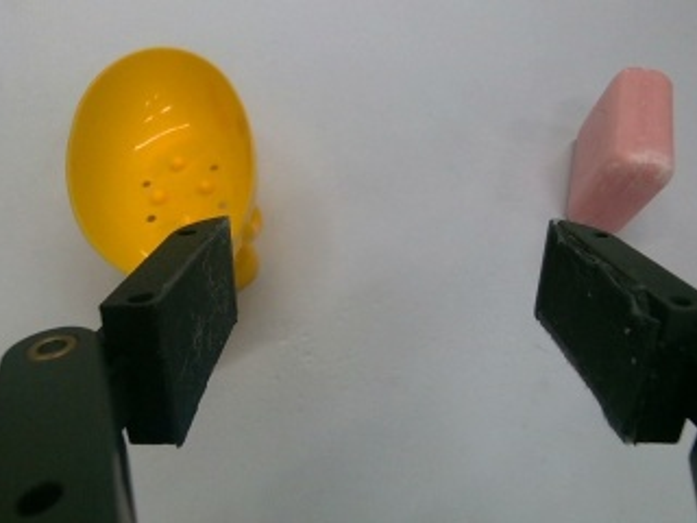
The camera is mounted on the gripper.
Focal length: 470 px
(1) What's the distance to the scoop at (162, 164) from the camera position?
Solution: 9.0 inches.
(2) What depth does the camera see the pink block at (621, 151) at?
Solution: 8.3 inches.
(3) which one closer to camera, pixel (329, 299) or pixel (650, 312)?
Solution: Pixel (650, 312).
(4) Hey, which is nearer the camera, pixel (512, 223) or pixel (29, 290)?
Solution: Pixel (29, 290).
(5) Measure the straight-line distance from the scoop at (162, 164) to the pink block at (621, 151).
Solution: 8.4 inches.
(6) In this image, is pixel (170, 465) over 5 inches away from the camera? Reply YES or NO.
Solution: YES.
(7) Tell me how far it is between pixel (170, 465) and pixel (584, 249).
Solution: 6.6 inches.
